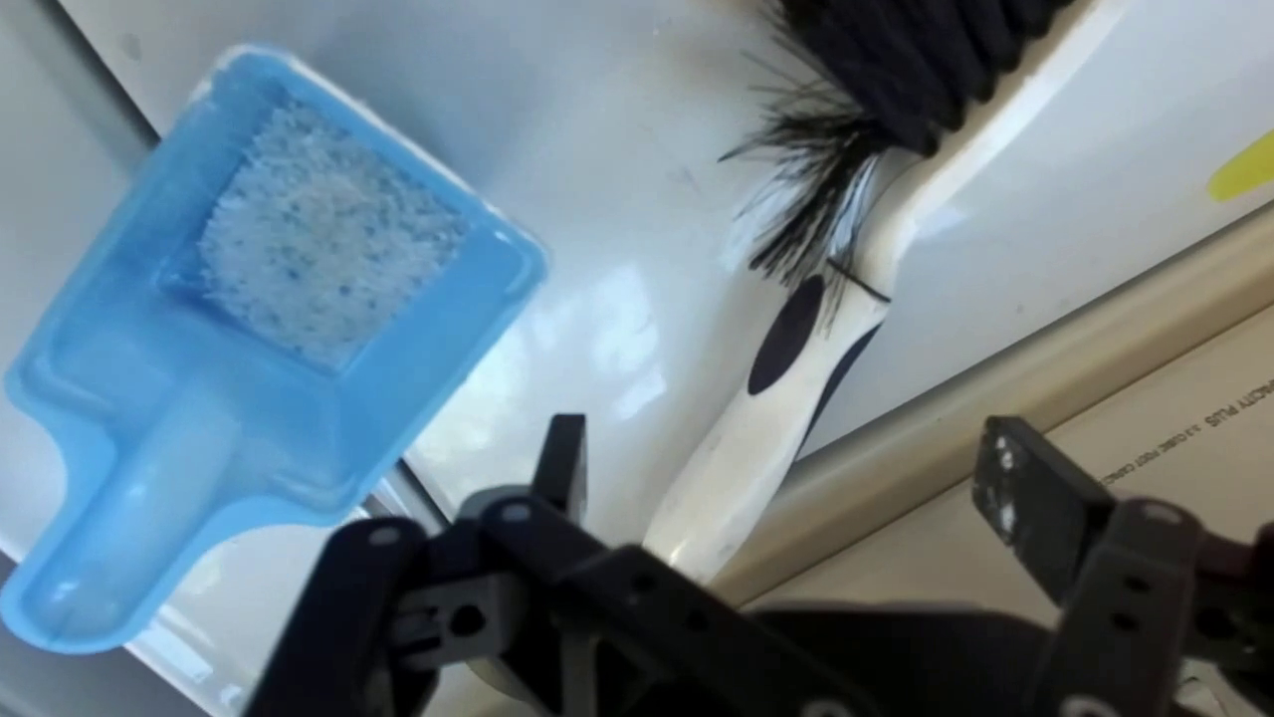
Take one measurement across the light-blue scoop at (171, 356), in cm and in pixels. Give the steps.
Physical size ≈ 6.2 cm
Edge pixels: (69, 280), (361, 499)
Size in pixels = √((361 − 69)² + (499 − 280)²) = 365 px
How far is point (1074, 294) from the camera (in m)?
0.262
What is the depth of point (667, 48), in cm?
16.9
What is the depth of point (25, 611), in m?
0.141
